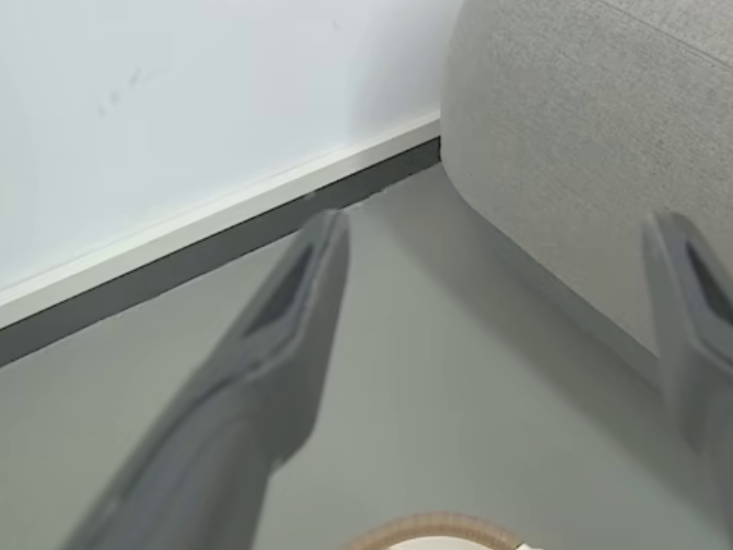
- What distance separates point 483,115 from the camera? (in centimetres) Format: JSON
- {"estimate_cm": 53.5}
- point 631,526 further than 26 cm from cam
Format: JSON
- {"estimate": true}
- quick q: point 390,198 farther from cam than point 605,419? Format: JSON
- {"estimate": true}
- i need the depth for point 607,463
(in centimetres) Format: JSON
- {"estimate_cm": 56.3}
